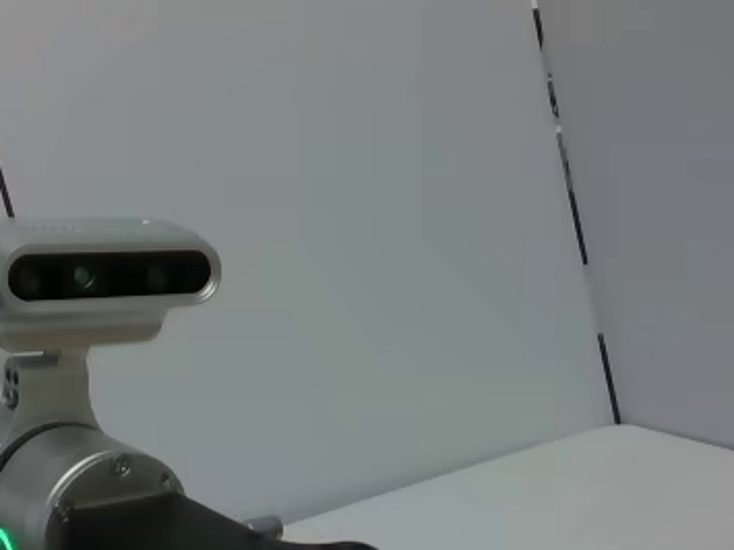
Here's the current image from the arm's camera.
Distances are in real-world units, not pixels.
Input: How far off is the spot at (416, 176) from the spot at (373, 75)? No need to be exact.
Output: ~8 centimetres
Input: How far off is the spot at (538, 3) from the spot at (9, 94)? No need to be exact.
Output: ~39 centimetres
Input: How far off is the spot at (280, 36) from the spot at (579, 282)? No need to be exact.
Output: ~30 centimetres
